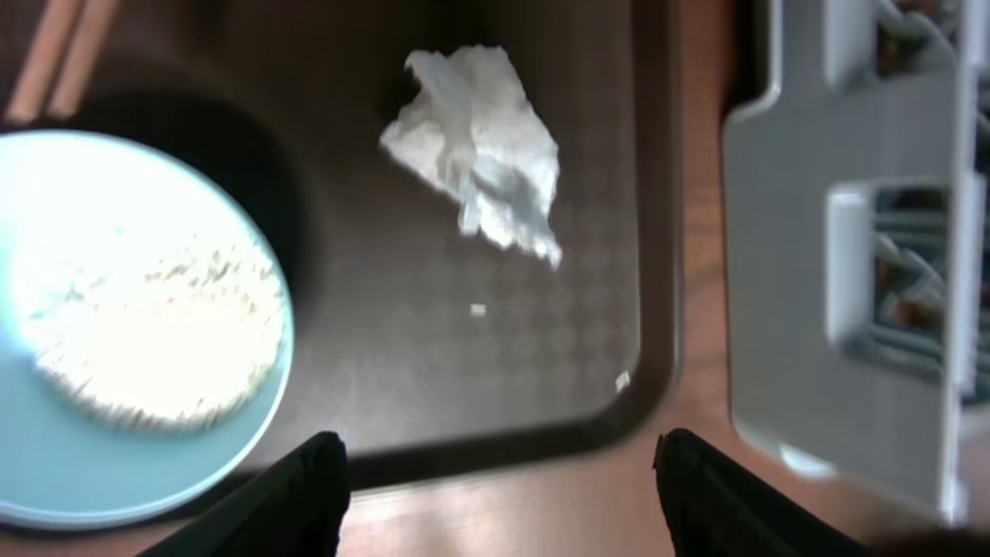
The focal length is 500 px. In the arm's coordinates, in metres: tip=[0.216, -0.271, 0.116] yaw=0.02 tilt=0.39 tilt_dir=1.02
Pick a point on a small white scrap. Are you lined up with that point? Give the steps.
Small white scrap: at (469, 138)
Going straight down, the gripper lands at: (433, 320)
Error right in the image ≈ 0.010 m
Error up in the image ≈ 0.072 m
Image right, in the arm's axes = (cos(yaw), sin(yaw)) = (cos(0.02), sin(0.02)) = (1.000, 0.020)
Image up, in the arm's axes = (-sin(yaw), cos(yaw)) = (-0.020, 1.000)
Move = error right × image right + error up × image up = 0.010 × (1.000, 0.020) + 0.072 × (-0.020, 1.000) = (0.009, 0.072) m
Goal = tip + move = (0.216, -0.271) + (0.009, 0.072) = (0.225, -0.199) m
Distance to move = √(0.009² + 0.072²) = 0.073 m
Lined up (within 0.02 m)? 0.073 ≥ 0.02, so no
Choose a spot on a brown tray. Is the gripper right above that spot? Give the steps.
Brown tray: at (263, 85)
Going straight down, the gripper lands at: (433, 320)
Error right in the image ≈ -0.064 m
Error up in the image ≈ 0.093 m
Image right, in the arm's axes = (cos(yaw), sin(yaw)) = (cos(0.02), sin(0.02)) = (1.000, 0.020)
Image up, in the arm's axes = (-sin(yaw), cos(yaw)) = (-0.020, 1.000)
Move = error right × image right + error up × image up = -0.064 × (1.000, 0.020) + 0.093 × (-0.020, 1.000) = (-0.066, 0.092) m
Goal = tip + move = (0.216, -0.271) + (-0.066, 0.092) = (0.150, -0.179) m
Distance to move = √((-0.066)² + 0.092²) = 0.113 m
Lined up (within 0.02 m)? 0.113 ≥ 0.02, so no
